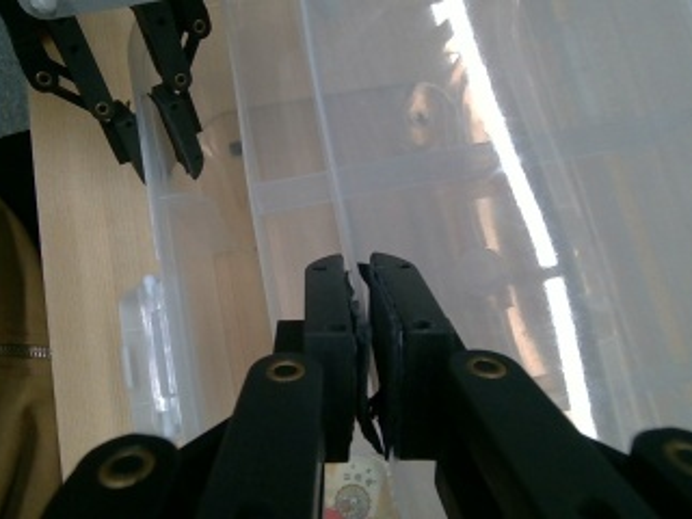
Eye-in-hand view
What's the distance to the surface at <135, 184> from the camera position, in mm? 285 millimetres
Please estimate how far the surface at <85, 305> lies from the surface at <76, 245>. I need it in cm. 3.8 centimetres
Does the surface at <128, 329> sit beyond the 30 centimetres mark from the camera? no
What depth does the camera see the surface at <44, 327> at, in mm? 295 millimetres
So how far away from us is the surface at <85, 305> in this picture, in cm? 26.7 centimetres
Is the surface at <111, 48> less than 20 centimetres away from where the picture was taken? no
